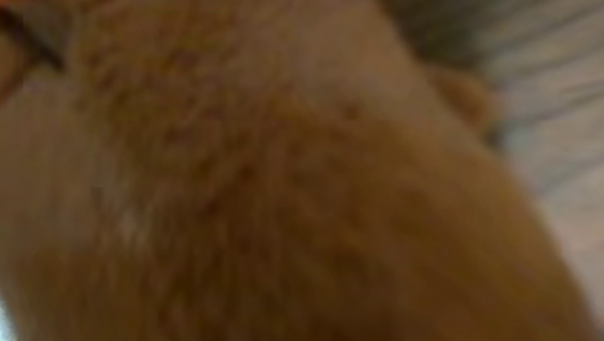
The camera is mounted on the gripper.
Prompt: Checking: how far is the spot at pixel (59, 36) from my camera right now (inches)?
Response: 3.6 inches.

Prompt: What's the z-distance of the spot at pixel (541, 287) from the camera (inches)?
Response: 3.3 inches.

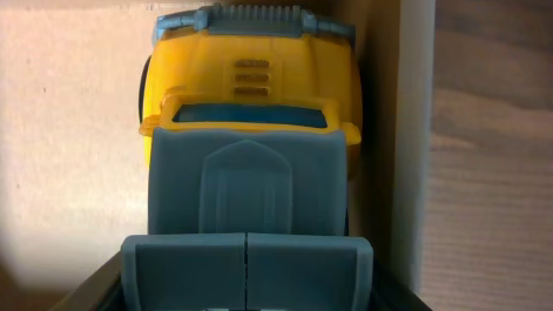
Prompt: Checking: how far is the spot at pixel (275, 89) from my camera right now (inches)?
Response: 3.5 inches.

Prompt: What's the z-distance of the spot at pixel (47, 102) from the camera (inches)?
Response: 6.7 inches.

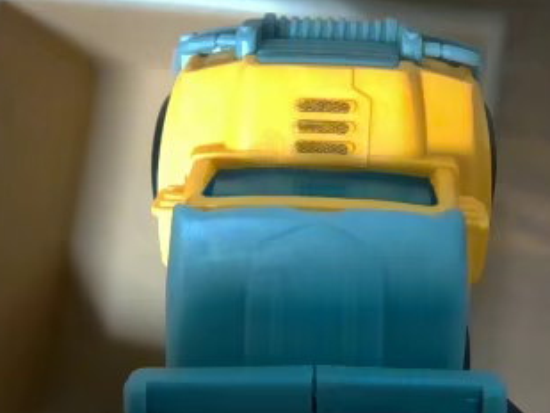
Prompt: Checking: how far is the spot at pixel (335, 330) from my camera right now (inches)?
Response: 2.9 inches.

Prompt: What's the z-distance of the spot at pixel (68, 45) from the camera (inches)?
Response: 10.5 inches.

